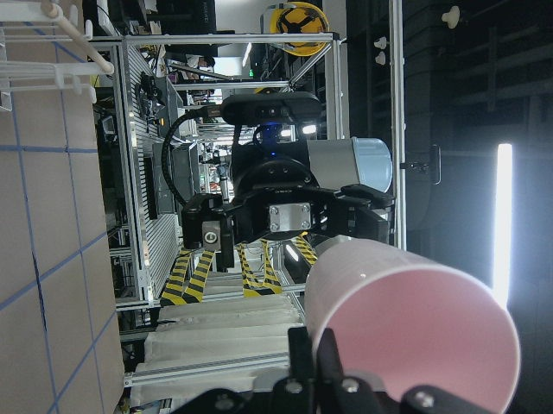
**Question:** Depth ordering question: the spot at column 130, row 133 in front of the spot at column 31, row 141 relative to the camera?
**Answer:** No

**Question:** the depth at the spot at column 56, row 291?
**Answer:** About 807 millimeters

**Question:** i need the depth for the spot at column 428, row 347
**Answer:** About 190 millimeters

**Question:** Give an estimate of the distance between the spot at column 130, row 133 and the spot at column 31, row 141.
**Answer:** About 962 millimeters

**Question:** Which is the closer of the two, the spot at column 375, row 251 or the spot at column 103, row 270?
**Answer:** The spot at column 375, row 251

